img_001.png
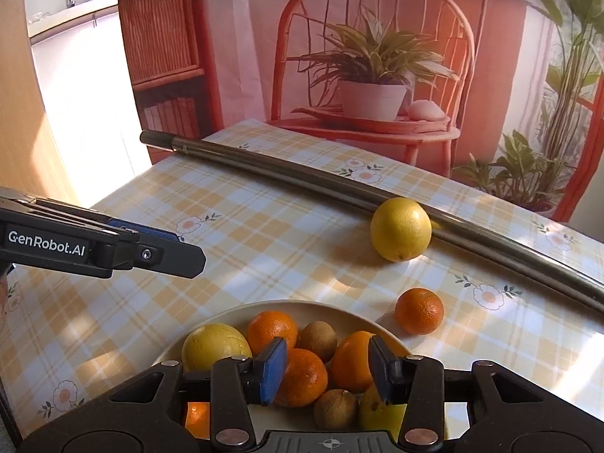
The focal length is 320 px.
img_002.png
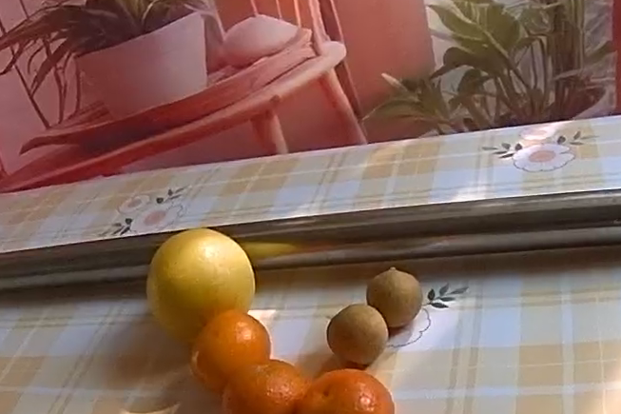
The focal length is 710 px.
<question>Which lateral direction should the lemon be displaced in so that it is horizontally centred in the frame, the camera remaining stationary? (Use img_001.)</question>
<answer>left</answer>
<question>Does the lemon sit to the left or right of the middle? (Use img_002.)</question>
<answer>left</answer>
